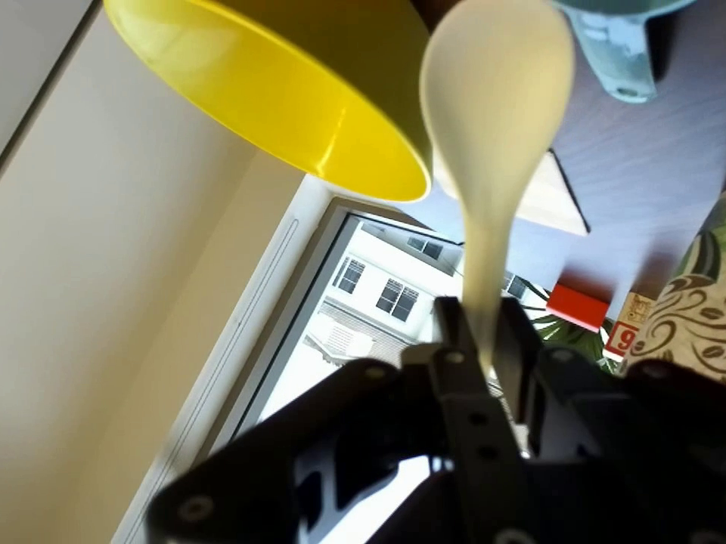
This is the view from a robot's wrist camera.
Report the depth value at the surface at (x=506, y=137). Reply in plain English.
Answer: The range from the camera to the surface at (x=506, y=137) is 0.14m.
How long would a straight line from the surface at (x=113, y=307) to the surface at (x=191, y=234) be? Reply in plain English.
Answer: Measured in 3D, the distance from the surface at (x=113, y=307) to the surface at (x=191, y=234) is 0.33m.
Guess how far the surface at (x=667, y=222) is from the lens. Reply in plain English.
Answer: From where the picture was taken, the surface at (x=667, y=222) is about 0.34m away.
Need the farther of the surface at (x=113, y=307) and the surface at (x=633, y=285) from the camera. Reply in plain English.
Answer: Ranking the surface at (x=113, y=307) and the surface at (x=633, y=285) by depth, the farther comes out as the surface at (x=113, y=307).
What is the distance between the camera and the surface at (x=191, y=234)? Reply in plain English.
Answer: The surface at (x=191, y=234) appears at a camera distance of 1.80m.
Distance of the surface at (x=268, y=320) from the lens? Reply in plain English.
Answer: The depth at the surface at (x=268, y=320) is 1.68m.
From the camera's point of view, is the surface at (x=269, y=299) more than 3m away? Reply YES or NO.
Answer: NO
